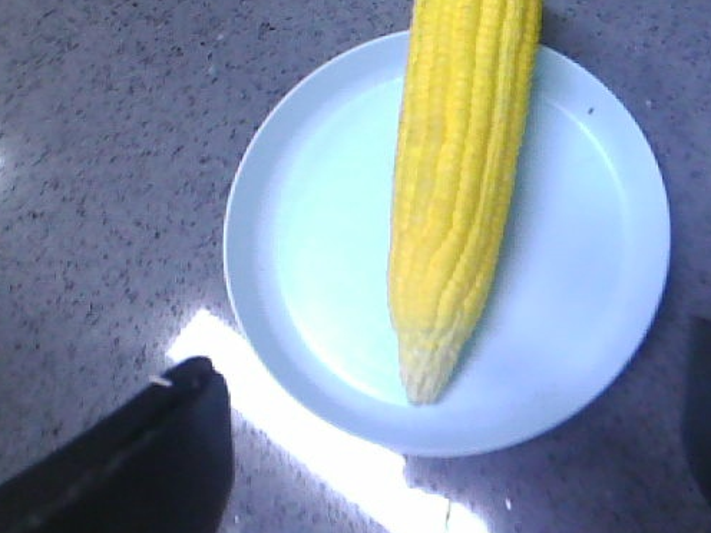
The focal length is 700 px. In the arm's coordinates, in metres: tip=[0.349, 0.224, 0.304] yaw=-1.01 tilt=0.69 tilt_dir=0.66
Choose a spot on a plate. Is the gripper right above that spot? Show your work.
Plate: pixel (585, 252)
Where the gripper would land: (504, 429)
Error right in the picture: about 0.038 m
Error up in the picture: about 0.070 m
Picture right, in the arm's axes = (cos(yaw), sin(yaw)) = (cos(-1.01), sin(-1.01)) = (0.532, -0.847)
Picture up, in the arm's axes = (-sin(yaw), cos(yaw)) = (0.847, 0.532)
Move = error right * picture right + error up * picture up = 0.038 * (0.532, -0.847) + 0.070 * (0.847, 0.532) = (0.080, 0.005) m
New position = tip + move = (0.349, 0.224) + (0.080, 0.005) = (0.429, 0.229) m
Distance to move = sqrt(0.080^2 + 0.005^2) = 0.080 m
Lined up (within 0.02 m)? 0.080 >= 0.02, so no
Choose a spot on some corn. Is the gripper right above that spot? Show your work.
Corn: pixel (476, 17)
Where the gripper would land: (504, 429)
Error right in the picture: about -0.001 m
Error up in the picture: about 0.149 m
Picture right, in the arm's axes = (cos(yaw), sin(yaw)) = (cos(-1.01), sin(-1.01)) = (0.532, -0.847)
Picture up, in the arm's axes = (-sin(yaw), cos(yaw)) = (0.847, 0.532)
Move = error right * picture right + error up * picture up = -0.001 * (0.532, -0.847) + 0.149 * (0.847, 0.532) = (0.126, 0.080) m
New position = tip + move = (0.349, 0.224) + (0.126, 0.080) = (0.475, 0.304) m
Distance to move = sqrt(0.126^2 + 0.080^2) = 0.149 m
Lined up (within 0.02 m)? 0.149 >= 0.02, so no
